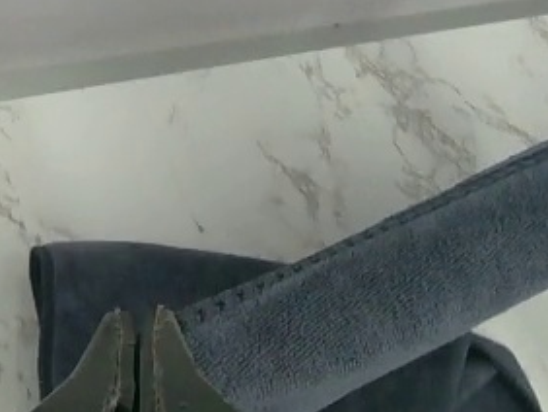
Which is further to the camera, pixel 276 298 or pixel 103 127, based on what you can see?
pixel 103 127

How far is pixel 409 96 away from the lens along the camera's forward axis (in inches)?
19.51

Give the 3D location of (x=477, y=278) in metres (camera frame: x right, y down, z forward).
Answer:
(0.053, 0.020, 0.215)

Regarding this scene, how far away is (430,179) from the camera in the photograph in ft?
1.540

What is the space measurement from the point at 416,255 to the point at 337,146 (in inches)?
9.83

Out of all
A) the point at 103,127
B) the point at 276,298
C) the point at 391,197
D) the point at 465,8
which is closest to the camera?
the point at 276,298

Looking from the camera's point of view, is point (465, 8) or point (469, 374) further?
point (465, 8)

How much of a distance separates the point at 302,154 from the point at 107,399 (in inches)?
13.66

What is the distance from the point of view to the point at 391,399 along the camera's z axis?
1.176ft

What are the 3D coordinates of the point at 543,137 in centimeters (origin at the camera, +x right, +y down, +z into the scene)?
(17.2, -4.4, 53.0)

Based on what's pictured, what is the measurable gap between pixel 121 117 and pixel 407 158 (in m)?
0.175

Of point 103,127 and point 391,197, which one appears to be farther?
point 391,197

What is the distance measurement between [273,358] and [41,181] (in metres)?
0.217

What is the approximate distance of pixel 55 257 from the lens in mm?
317

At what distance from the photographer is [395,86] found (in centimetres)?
49.4

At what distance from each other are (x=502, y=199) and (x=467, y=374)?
0.632ft

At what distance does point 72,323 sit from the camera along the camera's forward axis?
0.313m

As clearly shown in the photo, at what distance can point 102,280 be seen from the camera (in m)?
0.323

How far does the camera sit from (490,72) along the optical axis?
0.540m

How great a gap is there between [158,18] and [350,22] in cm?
14.6

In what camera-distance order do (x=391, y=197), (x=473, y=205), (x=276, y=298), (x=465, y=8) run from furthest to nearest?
(x=465, y=8)
(x=391, y=197)
(x=473, y=205)
(x=276, y=298)

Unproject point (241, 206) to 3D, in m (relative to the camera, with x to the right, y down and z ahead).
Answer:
(-0.018, 0.001, 0.403)

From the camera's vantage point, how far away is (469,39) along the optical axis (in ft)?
1.792
